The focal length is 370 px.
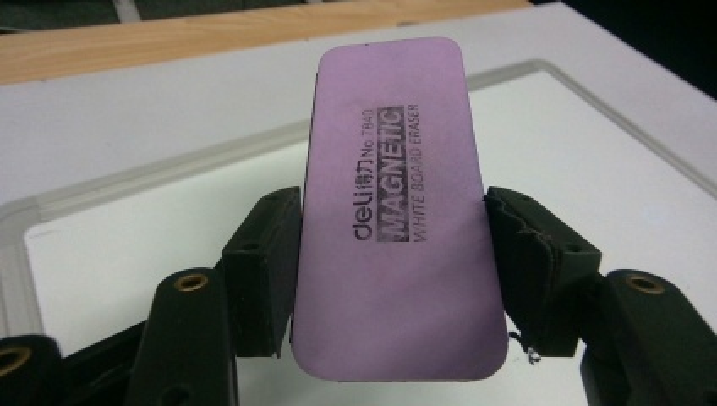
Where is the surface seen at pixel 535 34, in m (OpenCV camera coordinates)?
(0.209, -0.200, 0.431)

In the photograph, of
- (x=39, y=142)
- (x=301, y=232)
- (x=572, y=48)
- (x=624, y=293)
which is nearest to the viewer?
(x=624, y=293)

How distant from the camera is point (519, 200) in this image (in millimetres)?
93

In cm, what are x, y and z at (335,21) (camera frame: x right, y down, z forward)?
(-2.5, -20.1, 40.3)

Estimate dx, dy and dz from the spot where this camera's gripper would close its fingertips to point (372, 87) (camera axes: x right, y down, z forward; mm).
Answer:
(-5, -45, 5)

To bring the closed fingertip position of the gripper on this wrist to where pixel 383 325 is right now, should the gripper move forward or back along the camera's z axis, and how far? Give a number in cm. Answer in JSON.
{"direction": "back", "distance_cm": 2.8}

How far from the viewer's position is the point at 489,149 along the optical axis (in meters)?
0.272

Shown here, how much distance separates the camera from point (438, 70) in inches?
4.71

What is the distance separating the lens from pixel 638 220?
258 mm

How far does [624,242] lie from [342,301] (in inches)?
9.35

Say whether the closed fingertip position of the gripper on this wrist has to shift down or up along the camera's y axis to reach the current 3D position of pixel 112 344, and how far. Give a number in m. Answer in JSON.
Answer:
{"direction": "down", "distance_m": 0.017}

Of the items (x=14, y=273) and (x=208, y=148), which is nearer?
(x=14, y=273)

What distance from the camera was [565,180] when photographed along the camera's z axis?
0.883 feet

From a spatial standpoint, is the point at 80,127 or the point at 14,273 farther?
the point at 80,127

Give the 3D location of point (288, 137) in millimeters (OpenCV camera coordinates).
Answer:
(-46, -43, 238)

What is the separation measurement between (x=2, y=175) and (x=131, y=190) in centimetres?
7.1

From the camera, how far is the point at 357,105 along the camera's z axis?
0.375 feet

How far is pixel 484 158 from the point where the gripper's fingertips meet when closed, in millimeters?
177

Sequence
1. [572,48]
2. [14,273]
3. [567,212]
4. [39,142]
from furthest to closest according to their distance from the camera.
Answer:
[572,48] → [567,212] → [39,142] → [14,273]

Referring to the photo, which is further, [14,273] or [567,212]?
[567,212]

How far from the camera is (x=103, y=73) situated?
25.9 cm

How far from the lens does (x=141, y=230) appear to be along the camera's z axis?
182 millimetres

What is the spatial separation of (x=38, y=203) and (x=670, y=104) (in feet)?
1.780

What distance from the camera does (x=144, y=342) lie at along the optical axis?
2.13 inches

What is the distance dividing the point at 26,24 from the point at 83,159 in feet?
4.968

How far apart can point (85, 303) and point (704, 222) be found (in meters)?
0.394

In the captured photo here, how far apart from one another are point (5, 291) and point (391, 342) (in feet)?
0.559
